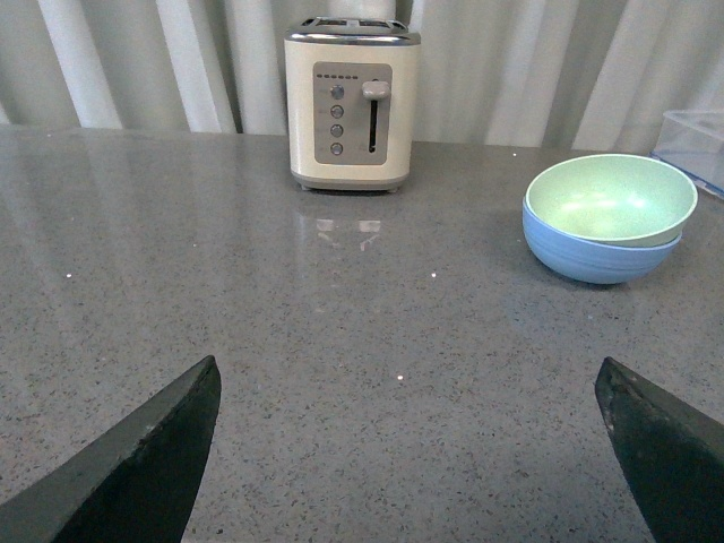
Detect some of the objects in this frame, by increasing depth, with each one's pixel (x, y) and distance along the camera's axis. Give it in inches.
blue bowl: [576, 258]; 14.6 in
light green bowl: [615, 199]; 17.4 in
cream toaster: [352, 84]; 19.0 in
clear plastic container: [691, 141]; 26.2 in
white curtain: [600, 75]; 28.0 in

